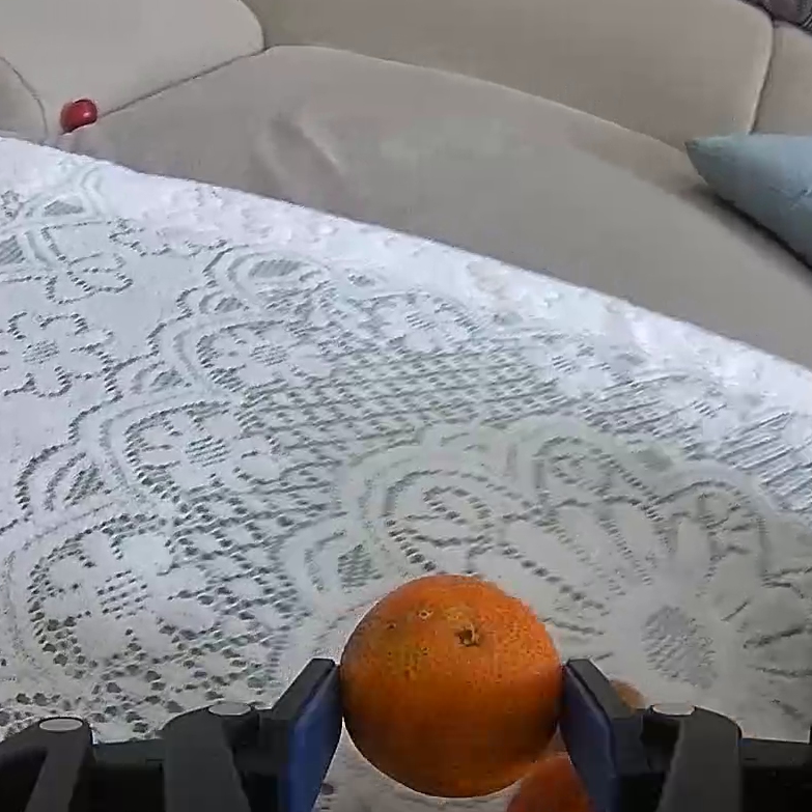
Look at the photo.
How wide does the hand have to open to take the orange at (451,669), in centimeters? ~4.1 centimeters
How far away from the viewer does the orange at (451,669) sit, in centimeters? ~13.8 centimeters
